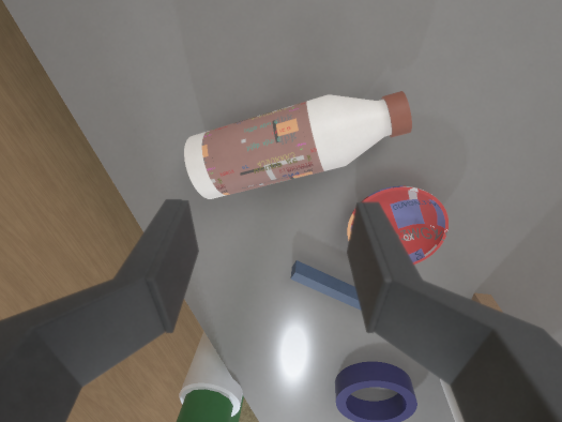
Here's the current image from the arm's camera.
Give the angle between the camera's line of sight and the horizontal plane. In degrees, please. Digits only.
58
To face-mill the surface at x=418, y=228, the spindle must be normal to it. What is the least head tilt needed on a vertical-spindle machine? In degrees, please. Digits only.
29
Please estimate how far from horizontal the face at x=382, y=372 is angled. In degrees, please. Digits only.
90
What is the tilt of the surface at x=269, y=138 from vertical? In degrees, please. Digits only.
58
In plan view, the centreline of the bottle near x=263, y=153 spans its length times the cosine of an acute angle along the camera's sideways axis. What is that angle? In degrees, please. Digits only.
18
